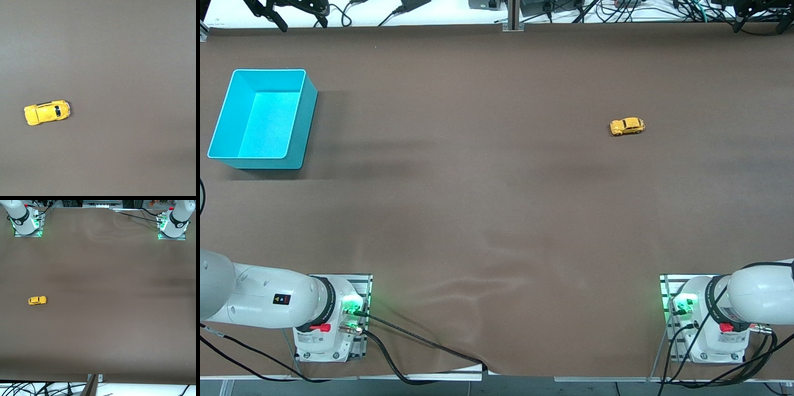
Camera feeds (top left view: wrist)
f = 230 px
Width across the car at <47, 114>, please.
A) 0.045 m
B) 0.021 m
C) 0.005 m
D) 0.010 m
A) 0.045 m
how long the car at <47, 114> is?
A) 0.106 m
B) 0.052 m
A) 0.106 m
